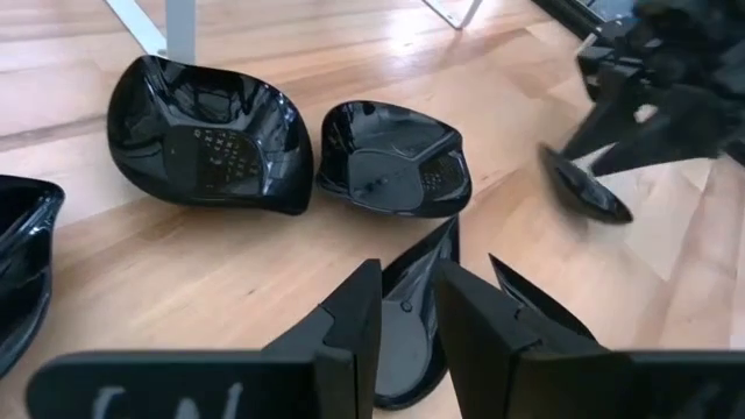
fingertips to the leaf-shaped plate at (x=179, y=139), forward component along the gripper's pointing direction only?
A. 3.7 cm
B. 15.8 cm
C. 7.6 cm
C
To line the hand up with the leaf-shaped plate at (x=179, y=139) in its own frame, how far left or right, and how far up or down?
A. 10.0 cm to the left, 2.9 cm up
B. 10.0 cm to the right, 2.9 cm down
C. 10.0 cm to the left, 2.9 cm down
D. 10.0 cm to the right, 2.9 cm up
A
